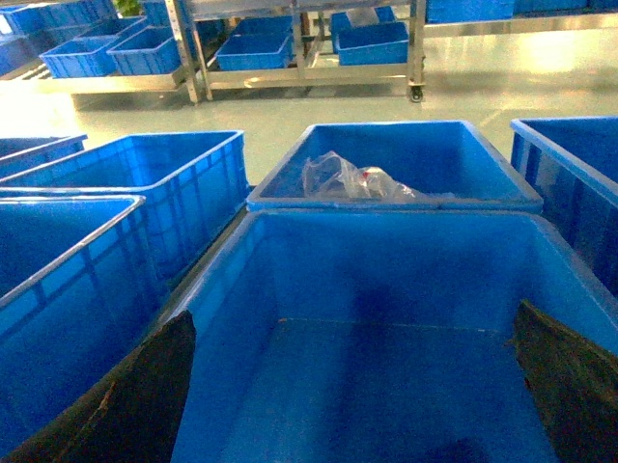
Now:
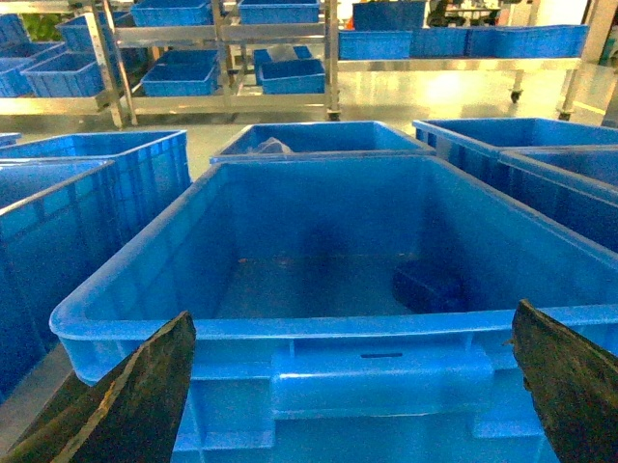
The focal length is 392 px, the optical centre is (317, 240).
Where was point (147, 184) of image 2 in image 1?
[192, 207]
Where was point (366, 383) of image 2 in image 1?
out of view
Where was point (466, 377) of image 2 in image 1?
out of view
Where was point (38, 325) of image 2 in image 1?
[34, 431]
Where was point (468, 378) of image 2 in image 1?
out of view
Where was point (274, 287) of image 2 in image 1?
[314, 371]
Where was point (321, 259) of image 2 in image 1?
[375, 329]
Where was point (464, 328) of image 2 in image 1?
out of view
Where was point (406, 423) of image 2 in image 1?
out of view
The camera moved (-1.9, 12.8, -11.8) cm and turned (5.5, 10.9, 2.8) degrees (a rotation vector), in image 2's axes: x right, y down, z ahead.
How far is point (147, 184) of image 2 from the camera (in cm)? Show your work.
In image 1: (192, 207)
Lens distortion: small
With the camera's turn undone = (192, 207) rotated by (-5.5, -10.9, -2.8) degrees = (103, 252)
Parallax in y = 252 - 184 = 68 px
Pixels from centre = 252 - 240 = 12 px
Depth = (focal length × move down - pixels from centre × move ahead) / parallax = (392 × 12.8 - 12 × (-11.8)) / 68 = (5017.6 - (-141.6)) / 68 = 5159.2 / 68 = 75.9 cm
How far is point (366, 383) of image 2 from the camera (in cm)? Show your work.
In image 1: out of view, so can't triangulate
Estimated depth ≈ 17.2 cm
